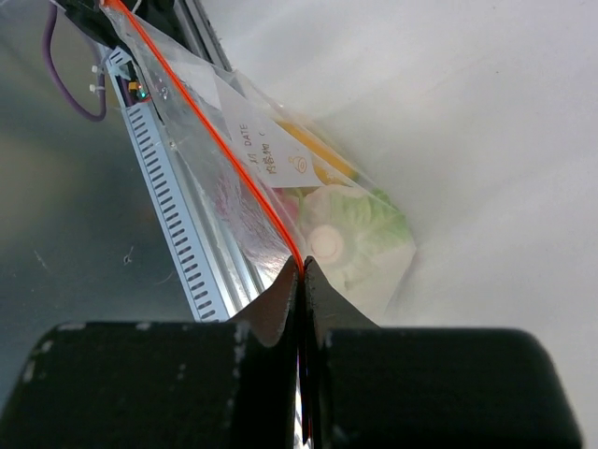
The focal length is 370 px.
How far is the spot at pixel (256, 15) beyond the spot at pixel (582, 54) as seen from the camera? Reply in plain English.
Approximately 4.3 inches.
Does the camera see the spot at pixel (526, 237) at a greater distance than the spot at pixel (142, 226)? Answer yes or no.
No
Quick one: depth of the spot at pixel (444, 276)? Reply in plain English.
That's 13.7 inches.
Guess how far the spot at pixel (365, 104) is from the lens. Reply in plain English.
Approximately 15.4 inches.
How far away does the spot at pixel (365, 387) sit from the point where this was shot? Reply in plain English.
Looks like 1.2 inches.
